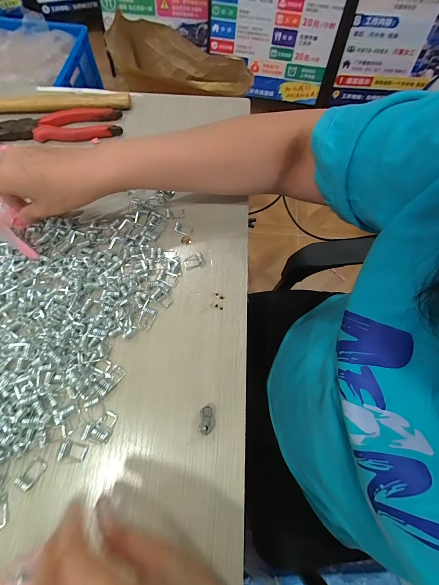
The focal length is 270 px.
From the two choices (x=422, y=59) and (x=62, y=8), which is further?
(x=62, y=8)

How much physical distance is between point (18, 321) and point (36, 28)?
4.704ft

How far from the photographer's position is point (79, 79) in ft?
3.553

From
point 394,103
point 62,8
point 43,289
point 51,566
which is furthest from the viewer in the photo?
point 62,8

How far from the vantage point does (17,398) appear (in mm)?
245

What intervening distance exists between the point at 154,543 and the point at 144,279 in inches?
8.61

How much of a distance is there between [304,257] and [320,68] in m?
1.391

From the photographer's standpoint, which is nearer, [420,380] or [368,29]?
[420,380]

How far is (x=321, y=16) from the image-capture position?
119.7 centimetres

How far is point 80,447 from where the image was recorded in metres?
0.243

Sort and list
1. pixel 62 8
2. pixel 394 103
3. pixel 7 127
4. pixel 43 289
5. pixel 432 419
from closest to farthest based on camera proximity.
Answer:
1. pixel 432 419
2. pixel 394 103
3. pixel 43 289
4. pixel 7 127
5. pixel 62 8

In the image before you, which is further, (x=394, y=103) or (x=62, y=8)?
(x=62, y=8)

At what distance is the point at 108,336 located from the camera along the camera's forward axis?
276 millimetres

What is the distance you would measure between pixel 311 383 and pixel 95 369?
245 mm

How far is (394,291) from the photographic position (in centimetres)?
21.4

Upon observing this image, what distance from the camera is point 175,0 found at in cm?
132.4

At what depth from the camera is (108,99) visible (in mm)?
387

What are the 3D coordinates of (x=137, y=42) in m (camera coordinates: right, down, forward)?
(-0.253, -0.773, 0.835)

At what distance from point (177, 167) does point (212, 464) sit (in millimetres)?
281

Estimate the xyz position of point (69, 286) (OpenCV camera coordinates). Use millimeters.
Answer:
(-160, -6, 287)

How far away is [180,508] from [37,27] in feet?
5.381

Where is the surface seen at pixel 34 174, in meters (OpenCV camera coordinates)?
(-0.169, -0.108, 0.246)

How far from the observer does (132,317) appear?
28.4 centimetres
